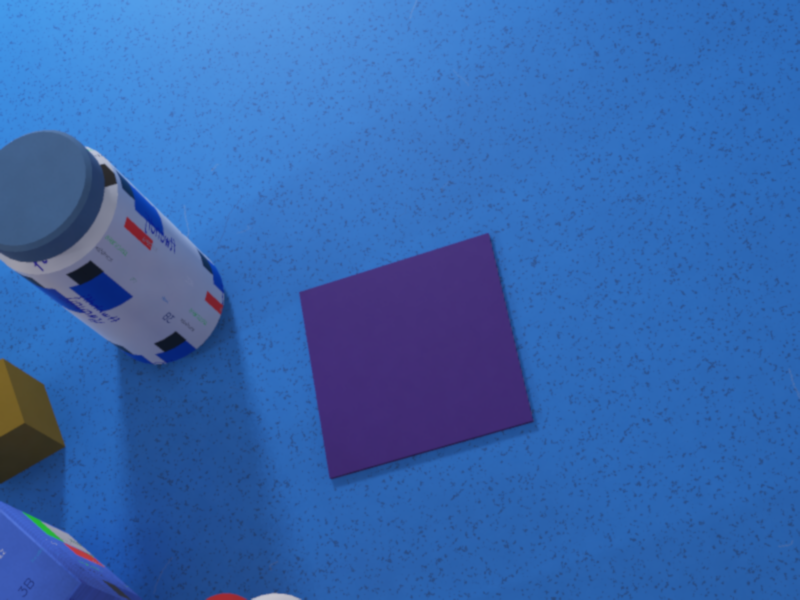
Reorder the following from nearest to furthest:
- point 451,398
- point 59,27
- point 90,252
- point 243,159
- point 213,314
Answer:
1. point 90,252
2. point 451,398
3. point 213,314
4. point 243,159
5. point 59,27

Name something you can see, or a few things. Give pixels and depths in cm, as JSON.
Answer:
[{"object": "jar", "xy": [103, 249], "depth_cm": 61.6}]

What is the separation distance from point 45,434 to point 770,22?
0.407 meters

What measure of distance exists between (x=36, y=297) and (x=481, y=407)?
0.851 ft

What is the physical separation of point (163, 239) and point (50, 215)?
2.72 inches

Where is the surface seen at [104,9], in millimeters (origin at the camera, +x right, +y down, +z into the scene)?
(-171, -169, 825)

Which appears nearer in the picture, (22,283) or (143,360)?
(143,360)

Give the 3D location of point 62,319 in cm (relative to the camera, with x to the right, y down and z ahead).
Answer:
(-17.8, 1.0, 74.8)

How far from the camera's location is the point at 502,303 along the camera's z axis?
671 millimetres

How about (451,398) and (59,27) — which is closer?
(451,398)

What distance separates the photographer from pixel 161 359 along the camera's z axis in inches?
27.80

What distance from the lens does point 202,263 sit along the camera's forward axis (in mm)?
698

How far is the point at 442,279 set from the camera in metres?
0.686

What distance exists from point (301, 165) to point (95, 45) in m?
0.164

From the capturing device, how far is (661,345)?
2.103 ft

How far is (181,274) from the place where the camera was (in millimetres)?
673

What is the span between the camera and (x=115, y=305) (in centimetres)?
64.9

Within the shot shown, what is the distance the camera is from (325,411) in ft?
2.222
